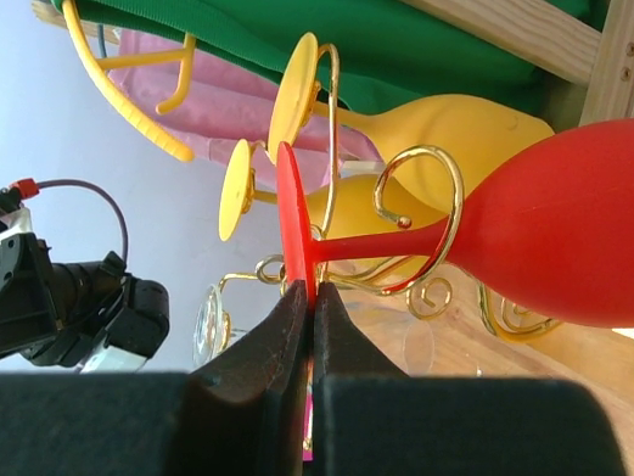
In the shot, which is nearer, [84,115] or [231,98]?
[231,98]

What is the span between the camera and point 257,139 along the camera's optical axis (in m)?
0.641

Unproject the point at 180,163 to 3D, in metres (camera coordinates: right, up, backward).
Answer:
(-0.261, 0.143, -0.916)

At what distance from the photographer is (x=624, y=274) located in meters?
0.129

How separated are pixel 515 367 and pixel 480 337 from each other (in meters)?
0.064

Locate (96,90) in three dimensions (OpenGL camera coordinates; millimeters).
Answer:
(-387, 259, -838)

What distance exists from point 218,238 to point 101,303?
0.436 m

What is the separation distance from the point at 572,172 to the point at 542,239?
21 mm

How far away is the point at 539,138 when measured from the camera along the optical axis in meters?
0.291

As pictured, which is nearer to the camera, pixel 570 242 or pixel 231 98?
pixel 570 242

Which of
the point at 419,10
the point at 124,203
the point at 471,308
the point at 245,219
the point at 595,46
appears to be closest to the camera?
the point at 419,10

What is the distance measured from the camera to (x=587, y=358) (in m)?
0.417

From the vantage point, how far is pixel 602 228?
12.7cm

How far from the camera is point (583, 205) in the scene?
0.127m

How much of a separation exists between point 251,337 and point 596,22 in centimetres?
51.3

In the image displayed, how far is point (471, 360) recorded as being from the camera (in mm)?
573

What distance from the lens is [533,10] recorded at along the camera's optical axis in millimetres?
390

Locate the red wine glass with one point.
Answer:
[607, 222]
